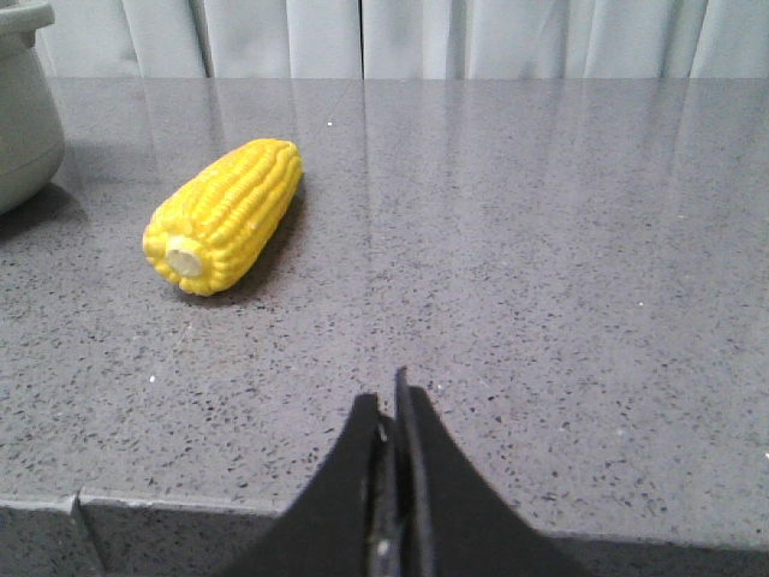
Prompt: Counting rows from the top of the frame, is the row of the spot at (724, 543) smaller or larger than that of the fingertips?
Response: larger

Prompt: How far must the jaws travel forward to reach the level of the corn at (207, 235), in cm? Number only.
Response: 16.1

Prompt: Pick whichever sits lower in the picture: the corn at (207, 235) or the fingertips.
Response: the fingertips

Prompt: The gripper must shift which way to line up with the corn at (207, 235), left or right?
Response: left

